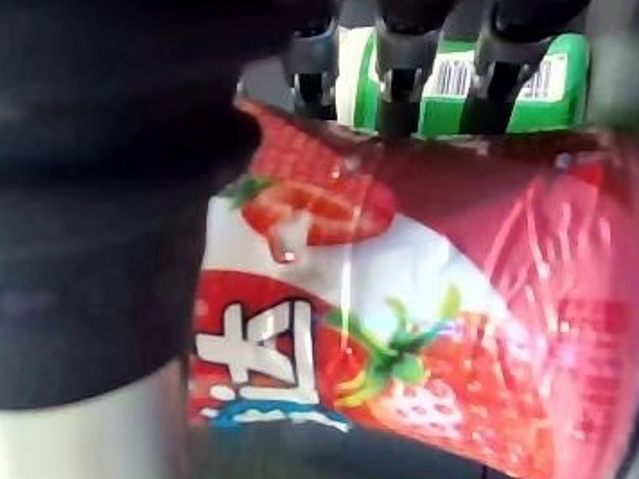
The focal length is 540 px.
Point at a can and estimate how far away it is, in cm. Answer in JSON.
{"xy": [453, 295], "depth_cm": 8.6}
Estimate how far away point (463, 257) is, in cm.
8.5
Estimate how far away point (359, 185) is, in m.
0.09
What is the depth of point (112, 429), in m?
0.07
